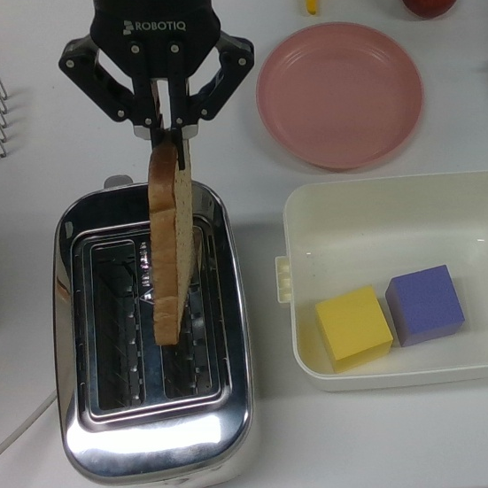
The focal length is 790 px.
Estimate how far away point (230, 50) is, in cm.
53.3
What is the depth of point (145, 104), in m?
0.54
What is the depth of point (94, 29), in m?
0.51
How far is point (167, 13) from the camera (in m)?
0.48
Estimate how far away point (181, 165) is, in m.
0.57
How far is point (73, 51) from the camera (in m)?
0.52
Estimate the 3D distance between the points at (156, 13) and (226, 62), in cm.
6.7
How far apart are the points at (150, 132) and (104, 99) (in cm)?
4.1
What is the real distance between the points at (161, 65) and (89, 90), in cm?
5.3
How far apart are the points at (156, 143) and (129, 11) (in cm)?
11.4
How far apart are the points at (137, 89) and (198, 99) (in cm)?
4.5
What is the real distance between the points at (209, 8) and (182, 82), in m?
0.05
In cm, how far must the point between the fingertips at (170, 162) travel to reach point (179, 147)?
2.4
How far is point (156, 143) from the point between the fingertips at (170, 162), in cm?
2.7
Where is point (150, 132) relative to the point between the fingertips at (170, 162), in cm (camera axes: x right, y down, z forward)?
-1.0, -2.1, -2.4
